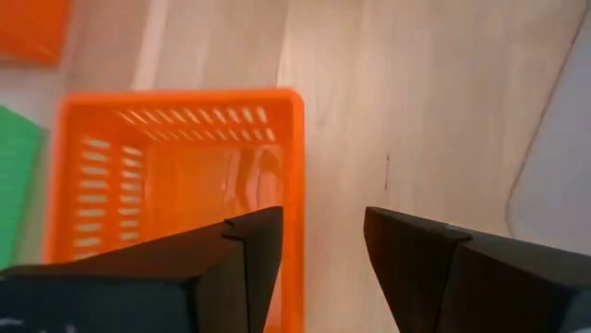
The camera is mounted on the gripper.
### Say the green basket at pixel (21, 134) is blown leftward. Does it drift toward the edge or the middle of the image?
The edge.

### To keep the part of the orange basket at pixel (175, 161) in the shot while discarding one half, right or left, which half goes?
Right.

